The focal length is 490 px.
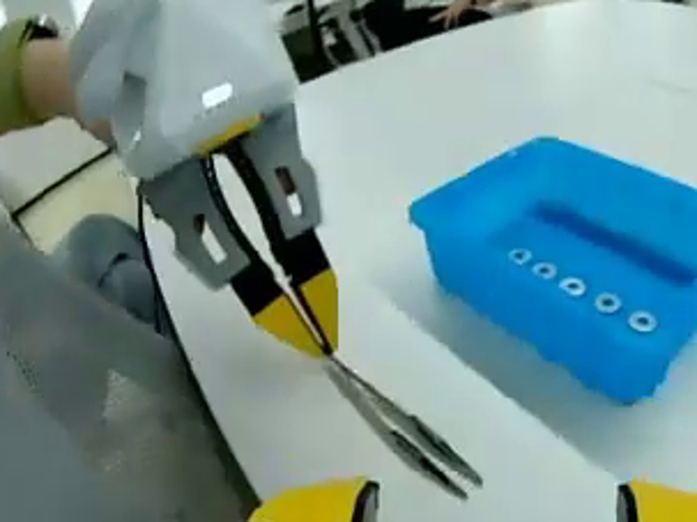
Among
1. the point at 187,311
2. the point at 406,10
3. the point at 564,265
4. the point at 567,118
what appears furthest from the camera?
the point at 406,10

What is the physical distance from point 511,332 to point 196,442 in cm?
19.9

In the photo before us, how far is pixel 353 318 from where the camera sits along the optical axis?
0.299 meters

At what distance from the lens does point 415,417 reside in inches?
8.94

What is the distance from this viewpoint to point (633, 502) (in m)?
0.074

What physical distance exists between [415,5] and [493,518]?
7.580 ft

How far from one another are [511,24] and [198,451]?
3.032ft

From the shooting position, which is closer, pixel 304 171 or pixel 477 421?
pixel 477 421

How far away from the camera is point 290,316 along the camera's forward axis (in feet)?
0.814

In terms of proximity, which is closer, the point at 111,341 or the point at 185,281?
the point at 111,341

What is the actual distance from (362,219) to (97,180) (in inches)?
144.18

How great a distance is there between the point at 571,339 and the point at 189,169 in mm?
191

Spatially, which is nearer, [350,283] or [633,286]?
[633,286]

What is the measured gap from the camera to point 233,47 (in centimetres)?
15.6

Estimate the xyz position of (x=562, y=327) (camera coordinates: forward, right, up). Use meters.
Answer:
(0.201, 0.095, -0.031)

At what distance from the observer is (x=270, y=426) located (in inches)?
9.92

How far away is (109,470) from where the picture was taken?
22.1 centimetres

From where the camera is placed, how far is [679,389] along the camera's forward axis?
0.185 meters

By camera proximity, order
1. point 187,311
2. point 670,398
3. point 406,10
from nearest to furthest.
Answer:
point 670,398, point 187,311, point 406,10

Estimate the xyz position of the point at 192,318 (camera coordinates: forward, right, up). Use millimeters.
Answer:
(350, -119, -42)

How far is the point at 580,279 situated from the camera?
0.260 m

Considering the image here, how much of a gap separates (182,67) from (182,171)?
0.222ft

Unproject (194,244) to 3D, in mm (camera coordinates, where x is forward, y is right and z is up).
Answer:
(224, -74, 7)
